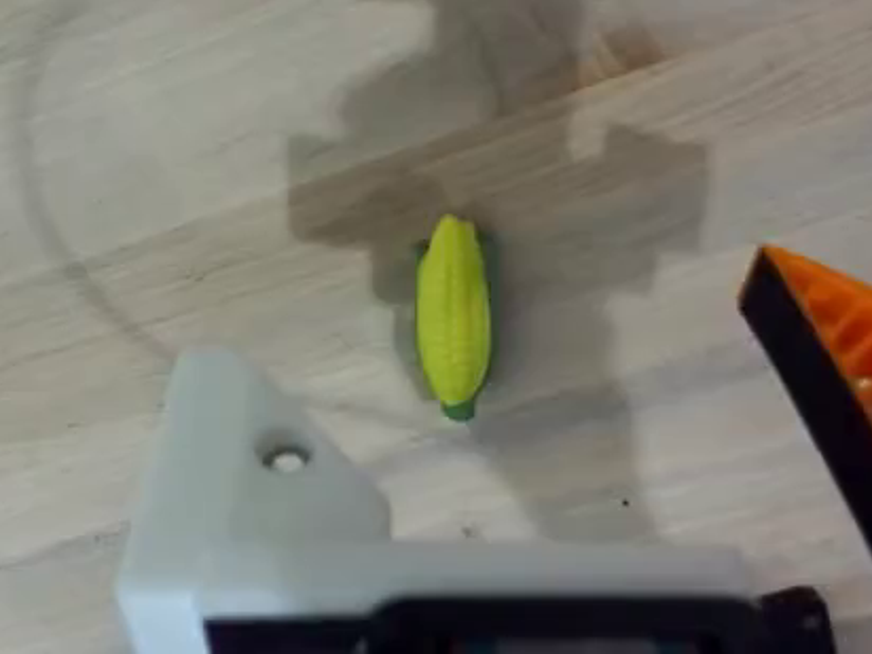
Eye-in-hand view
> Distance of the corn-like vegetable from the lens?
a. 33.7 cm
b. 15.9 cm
a.
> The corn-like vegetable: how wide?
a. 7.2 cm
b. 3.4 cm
b.
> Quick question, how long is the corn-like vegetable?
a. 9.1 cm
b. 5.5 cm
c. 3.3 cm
a.
